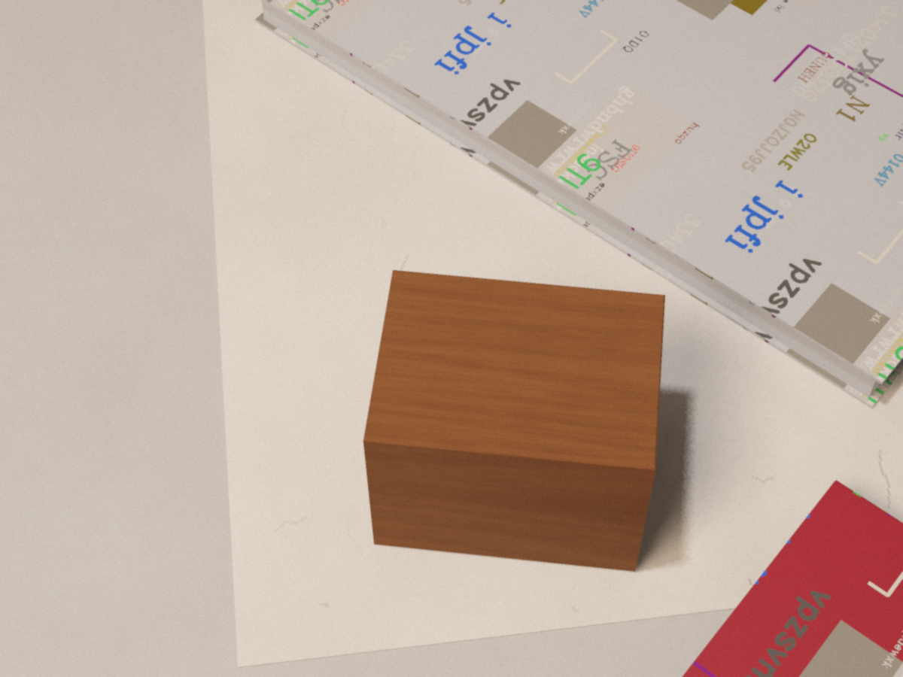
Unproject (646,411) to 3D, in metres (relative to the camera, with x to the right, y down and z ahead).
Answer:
(0.038, 0.014, 0.316)

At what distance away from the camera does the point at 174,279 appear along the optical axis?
391 mm

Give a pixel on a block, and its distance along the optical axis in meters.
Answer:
(515, 419), 0.315 meters

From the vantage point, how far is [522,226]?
1.309 ft

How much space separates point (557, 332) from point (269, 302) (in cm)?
8.9

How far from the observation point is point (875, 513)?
33.9 centimetres

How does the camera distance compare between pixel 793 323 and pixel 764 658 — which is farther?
pixel 793 323

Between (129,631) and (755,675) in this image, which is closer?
(755,675)

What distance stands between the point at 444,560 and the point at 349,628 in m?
0.026

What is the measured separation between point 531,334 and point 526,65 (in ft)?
0.366

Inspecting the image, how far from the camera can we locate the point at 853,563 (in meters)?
0.332

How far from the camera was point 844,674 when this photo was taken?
31.9 centimetres

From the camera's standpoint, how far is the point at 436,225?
39.9cm

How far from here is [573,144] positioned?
0.399 meters

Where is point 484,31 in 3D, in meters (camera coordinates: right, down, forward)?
(0.009, -0.080, 0.420)

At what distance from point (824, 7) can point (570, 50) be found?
6.9cm

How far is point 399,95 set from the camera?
0.418 metres

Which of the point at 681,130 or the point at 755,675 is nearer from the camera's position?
the point at 755,675
